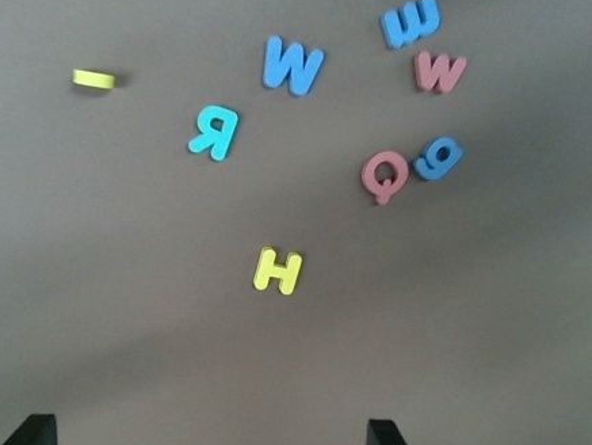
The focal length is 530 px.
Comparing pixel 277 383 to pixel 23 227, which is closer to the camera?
pixel 23 227

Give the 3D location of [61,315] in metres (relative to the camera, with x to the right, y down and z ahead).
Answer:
(-0.171, 0.067, 0.365)

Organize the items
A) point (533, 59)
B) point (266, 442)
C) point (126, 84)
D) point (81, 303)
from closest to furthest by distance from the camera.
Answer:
1. point (126, 84)
2. point (81, 303)
3. point (533, 59)
4. point (266, 442)

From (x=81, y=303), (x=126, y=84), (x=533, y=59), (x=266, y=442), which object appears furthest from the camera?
(x=266, y=442)

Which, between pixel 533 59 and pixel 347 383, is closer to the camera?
pixel 533 59

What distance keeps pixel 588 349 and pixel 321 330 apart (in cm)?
24.3

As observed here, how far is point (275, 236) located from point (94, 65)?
169 millimetres

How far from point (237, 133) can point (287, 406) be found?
0.222 meters

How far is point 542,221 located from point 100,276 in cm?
34.3

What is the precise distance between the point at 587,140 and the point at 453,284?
0.484 feet

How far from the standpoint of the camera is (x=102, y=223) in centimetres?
35.6

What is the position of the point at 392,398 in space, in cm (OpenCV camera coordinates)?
(8.0, 14.8, 44.4)

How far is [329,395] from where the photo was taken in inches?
16.93

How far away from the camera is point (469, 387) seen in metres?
0.459

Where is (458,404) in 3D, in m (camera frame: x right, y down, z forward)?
(0.140, 0.158, 0.461)

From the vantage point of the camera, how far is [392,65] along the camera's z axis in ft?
1.232

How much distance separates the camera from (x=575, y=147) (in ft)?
1.387

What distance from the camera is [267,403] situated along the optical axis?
420mm

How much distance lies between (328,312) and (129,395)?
0.168 m

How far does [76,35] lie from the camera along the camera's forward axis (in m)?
0.325

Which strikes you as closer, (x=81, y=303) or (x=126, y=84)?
(x=126, y=84)

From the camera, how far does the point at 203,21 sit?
340 mm

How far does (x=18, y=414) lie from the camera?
37.5 cm
